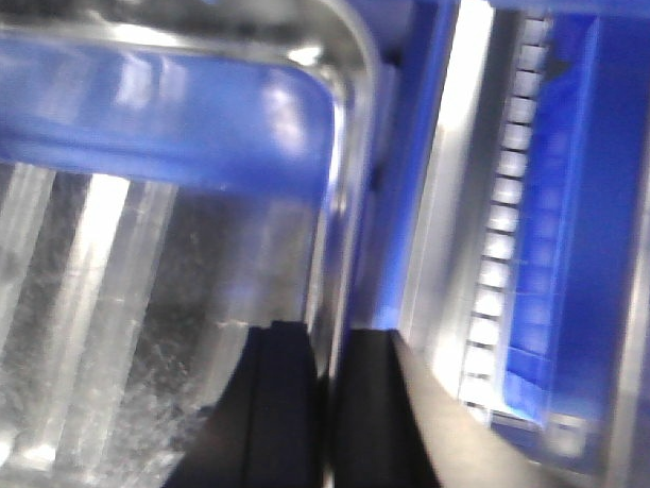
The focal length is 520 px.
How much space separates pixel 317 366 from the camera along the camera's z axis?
0.11 metres

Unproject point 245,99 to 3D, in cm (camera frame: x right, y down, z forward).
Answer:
(-3.6, -6.7, 23.9)

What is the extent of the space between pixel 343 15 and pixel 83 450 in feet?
0.77

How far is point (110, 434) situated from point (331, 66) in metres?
0.20

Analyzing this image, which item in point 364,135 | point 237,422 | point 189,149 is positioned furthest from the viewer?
point 189,149

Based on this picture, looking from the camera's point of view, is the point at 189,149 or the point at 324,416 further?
the point at 189,149

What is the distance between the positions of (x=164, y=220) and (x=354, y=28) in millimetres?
143

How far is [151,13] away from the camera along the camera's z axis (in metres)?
0.23

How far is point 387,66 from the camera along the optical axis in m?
0.26

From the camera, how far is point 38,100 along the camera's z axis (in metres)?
0.25

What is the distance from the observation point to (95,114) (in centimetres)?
25.5

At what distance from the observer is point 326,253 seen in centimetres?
23.9

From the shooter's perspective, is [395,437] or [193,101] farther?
[193,101]

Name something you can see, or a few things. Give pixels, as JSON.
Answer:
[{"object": "roller track", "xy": [507, 200]}]

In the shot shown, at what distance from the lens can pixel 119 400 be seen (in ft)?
0.87

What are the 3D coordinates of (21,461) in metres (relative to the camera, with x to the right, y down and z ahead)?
(-0.148, 0.107, 0.261)

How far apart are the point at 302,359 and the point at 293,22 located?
0.16m

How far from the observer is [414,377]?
0.10 m
